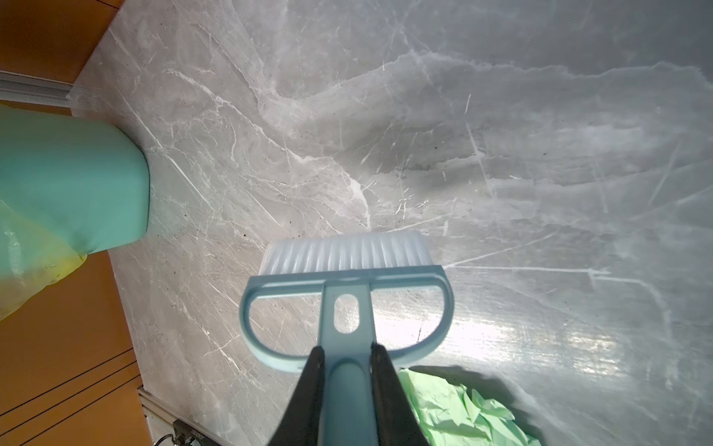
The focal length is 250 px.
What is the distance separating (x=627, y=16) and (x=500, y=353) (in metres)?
0.20

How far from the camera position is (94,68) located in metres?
0.48

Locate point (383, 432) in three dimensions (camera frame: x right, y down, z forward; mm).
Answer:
(8, 45, 56)

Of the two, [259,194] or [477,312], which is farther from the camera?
[259,194]

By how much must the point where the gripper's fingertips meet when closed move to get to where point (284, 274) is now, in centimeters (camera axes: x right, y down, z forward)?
(-2.9, -2.5, 2.5)

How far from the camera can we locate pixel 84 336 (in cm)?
59.7

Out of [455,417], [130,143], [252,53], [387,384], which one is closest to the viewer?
[387,384]

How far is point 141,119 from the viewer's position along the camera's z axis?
419 mm

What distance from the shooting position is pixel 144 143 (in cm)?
42.7

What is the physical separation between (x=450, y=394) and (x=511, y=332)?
0.230 feet

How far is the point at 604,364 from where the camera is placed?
0.16m

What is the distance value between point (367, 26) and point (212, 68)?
209 millimetres

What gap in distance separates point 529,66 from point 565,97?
27 mm

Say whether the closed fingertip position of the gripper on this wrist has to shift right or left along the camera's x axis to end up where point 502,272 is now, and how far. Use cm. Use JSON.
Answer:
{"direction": "right", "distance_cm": 11.0}

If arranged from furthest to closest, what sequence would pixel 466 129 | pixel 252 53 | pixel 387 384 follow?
pixel 252 53
pixel 466 129
pixel 387 384

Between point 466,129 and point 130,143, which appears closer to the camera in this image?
point 466,129

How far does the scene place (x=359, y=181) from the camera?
0.22 metres

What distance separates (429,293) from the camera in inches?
8.14

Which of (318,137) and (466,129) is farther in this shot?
(318,137)

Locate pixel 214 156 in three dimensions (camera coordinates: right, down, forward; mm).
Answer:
(-176, -73, 330)

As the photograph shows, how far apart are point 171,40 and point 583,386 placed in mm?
542

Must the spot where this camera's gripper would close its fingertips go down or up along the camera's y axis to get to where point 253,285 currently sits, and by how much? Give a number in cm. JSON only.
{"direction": "up", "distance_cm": 2.1}

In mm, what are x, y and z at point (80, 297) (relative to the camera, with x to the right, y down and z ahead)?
(-634, 181, 592)

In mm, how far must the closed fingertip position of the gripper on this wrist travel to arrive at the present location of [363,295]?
24

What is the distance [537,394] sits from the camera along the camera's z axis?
178 millimetres

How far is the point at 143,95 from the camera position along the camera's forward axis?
40.2 centimetres

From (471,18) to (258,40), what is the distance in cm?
20.5
